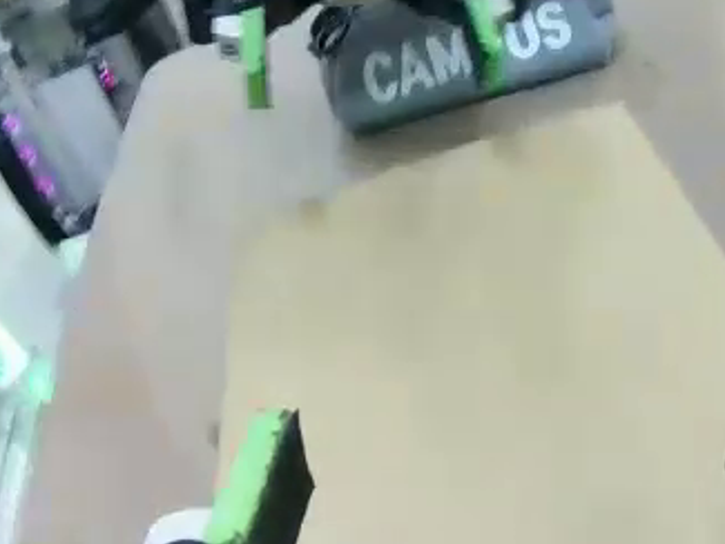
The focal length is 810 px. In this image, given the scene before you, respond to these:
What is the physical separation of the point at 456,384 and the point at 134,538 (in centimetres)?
20.1

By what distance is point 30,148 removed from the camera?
221.9 centimetres

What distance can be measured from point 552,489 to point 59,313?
0.62 meters

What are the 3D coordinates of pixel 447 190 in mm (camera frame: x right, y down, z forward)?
(36, -35, 342)

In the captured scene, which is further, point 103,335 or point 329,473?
point 103,335

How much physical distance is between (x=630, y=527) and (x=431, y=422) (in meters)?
0.07

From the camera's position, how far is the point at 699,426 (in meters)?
0.22

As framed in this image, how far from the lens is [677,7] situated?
572mm

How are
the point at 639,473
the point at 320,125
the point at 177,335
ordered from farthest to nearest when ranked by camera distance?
the point at 320,125 → the point at 177,335 → the point at 639,473

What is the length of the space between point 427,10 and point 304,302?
0.14 m

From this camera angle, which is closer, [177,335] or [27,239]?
[177,335]

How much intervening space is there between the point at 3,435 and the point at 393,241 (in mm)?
512

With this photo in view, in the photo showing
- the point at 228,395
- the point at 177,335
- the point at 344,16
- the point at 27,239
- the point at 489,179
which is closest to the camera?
the point at 228,395

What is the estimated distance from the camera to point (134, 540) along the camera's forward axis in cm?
36.8

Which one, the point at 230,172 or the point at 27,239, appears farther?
the point at 27,239

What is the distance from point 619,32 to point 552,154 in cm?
29.1

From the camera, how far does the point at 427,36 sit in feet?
1.76

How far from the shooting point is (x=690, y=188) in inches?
16.54

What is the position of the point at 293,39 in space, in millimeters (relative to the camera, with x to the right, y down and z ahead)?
(-69, -220, 746)

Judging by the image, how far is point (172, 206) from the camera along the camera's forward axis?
58.5cm

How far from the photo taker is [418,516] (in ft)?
0.75

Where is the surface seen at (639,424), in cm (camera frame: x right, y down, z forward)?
(8.0, 4.7, 22.6)

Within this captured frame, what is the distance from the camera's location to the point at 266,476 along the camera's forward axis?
0.12 m
